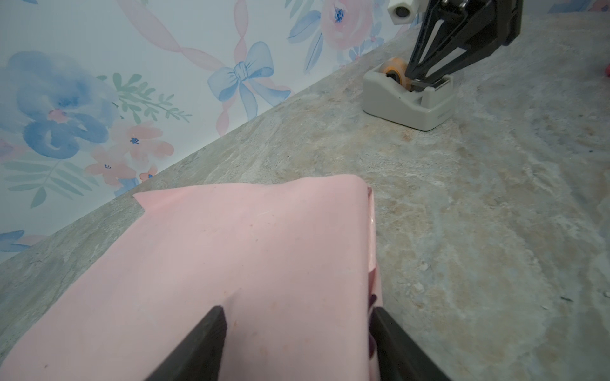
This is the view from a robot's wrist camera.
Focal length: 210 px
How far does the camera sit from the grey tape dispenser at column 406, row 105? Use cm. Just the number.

26.9

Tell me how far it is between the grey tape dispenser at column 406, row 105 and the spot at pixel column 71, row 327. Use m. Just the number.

0.350

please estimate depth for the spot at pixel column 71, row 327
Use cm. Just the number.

12.2

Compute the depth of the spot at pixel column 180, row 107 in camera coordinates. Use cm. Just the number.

41.7

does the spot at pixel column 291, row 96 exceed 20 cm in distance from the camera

yes

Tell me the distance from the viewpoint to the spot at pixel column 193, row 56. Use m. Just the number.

0.393

